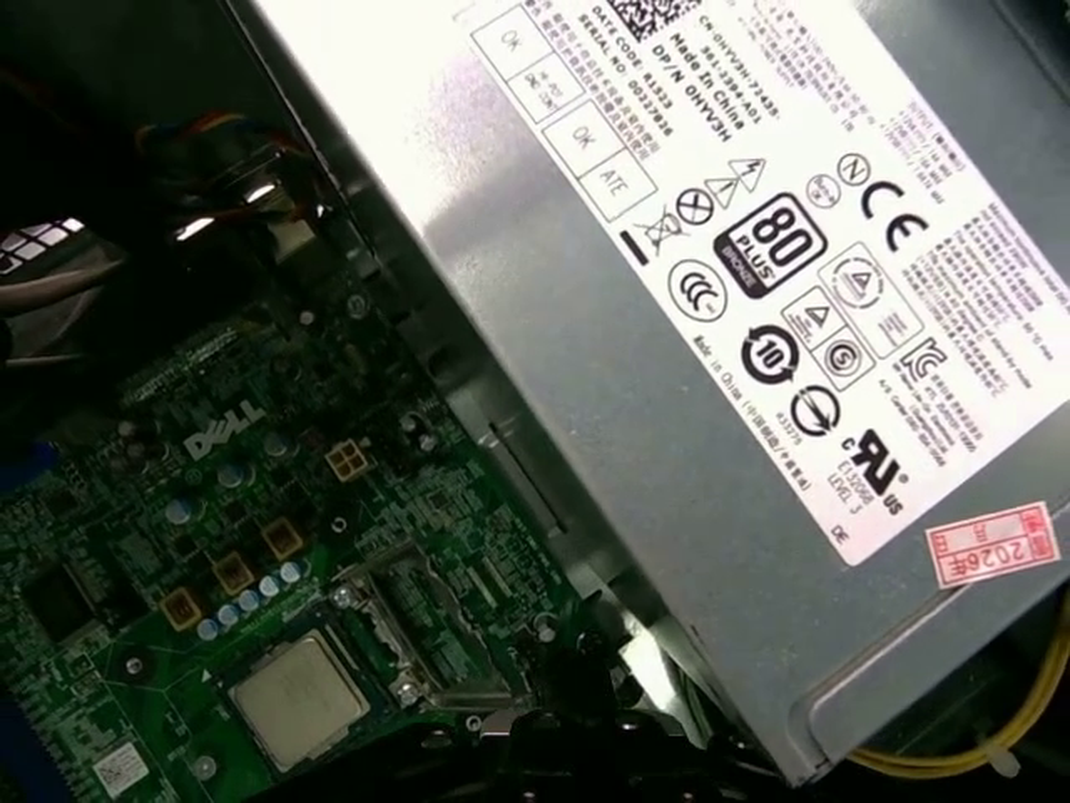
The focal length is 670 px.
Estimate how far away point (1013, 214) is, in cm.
7.9
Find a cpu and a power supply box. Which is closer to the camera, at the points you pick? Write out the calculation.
Cpu: at (303, 700), depth ≈ 20.0 cm
Power supply box: at (703, 335), depth ≈ 7.7 cm
Comparison: 7.7 < 20.0
Answer: power supply box
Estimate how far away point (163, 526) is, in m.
0.208
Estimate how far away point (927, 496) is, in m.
0.076
